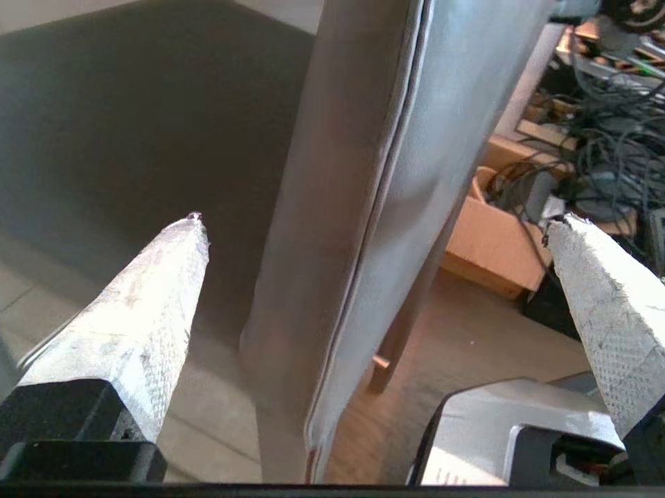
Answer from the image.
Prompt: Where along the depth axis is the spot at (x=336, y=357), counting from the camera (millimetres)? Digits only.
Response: 169

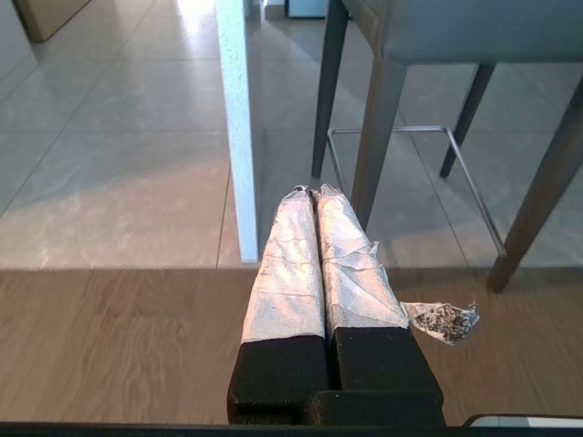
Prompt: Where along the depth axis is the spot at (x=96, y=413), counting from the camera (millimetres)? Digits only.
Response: 680

